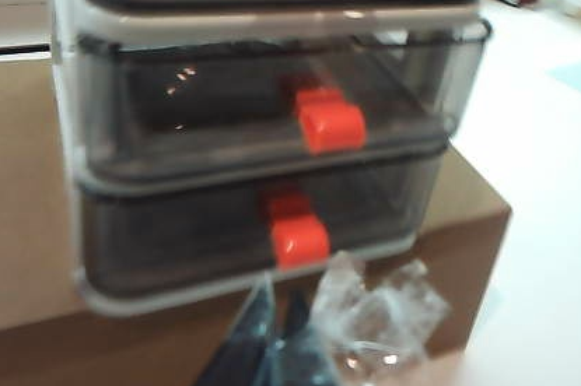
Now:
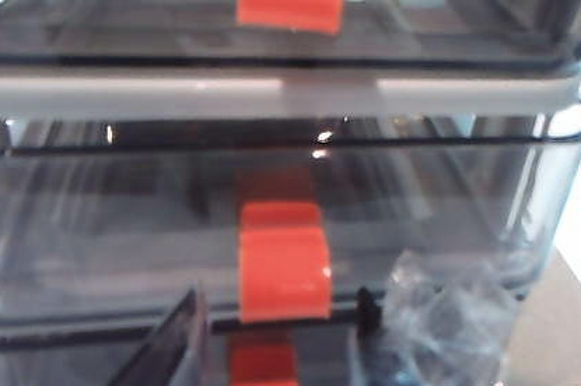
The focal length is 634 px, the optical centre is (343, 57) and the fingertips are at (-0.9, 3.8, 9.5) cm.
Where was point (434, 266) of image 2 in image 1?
[395, 132]
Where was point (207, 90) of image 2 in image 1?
[278, 20]
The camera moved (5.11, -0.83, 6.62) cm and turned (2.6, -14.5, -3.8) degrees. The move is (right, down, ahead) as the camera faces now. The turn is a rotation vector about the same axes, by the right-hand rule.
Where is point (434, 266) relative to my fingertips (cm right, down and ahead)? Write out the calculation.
Match in image 1: (395, 132)
Lens distortion: small
Without the rotation = (395, 132) rotated by (-2.6, 14.5, 3.8) degrees = (558, 175)
Disparity in x = 558 − 434 = 124 px
Pixels from centre = 558 − 343 = 215 px
Depth = (focal length × move right − pixels from centre × move ahead) / disparity = (634 × 5.11 − 215 × 6.62) / 124 = (3239.74 − 1423.3) / 124 = 1816.44 / 124 = 14.6 cm
Right of the camera = (x − centre x) × depth / focal length = (434 − 343) × 14.6 / 634 = 2.1 cm
Down from the camera = (y − centre y) × depth / focal length = (266 − 57) × 14.6 / 634 = 4.8 cm
Offset = (right, down, depth) − fingertips = (2.1, 4.8, 14.6) − (-0.9, 3.8, 9.5) = (3.0, 1.0, 5.1) cm
Is that point where the fingertips would close? no
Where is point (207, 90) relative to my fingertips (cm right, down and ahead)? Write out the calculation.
Match in image 1: (278, 20)
Lens distortion: small
Without the rotation = (278, 20) rotated by (-2.6, 14.5, 3.8) degrees = (441, 50)
Disparity in x = 441 − 207 = 234 px
Pixels from centre = 441 − 343 = 98 px
Depth = (focal length × move right − pixels from centre × move ahead) / disparity = (634 × 5.11 − 98 × 6.62) / 234 = (3239.74 − 648.76) / 234 = 2590.98 / 234 = 11.1 cm
Right of the camera = (x − centre x) × depth / focal length = (207 − 343) × 11.1 / 634 = -2.4 cm
Down from the camera = (y − centre y) × depth / focal length = (90 − 57) × 11.1 / 634 = 0.6 cm
Offset = (right, down, depth) − fingertips = (-2.4, 0.6, 11.1) − (-0.9, 3.8, 9.5) = (-1.5, -3.2, 1.6) cm
Is that point where the fingertips would close? no
